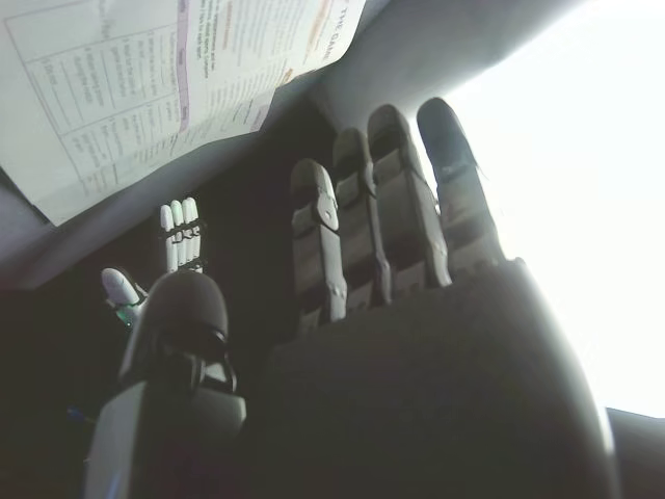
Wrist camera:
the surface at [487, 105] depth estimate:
44.0 cm.
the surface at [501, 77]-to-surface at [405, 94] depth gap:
8.4 cm.
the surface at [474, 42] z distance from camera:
40.8 cm.
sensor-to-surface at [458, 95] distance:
45.5 cm.
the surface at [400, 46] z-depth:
46.2 cm.
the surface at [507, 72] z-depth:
40.8 cm.
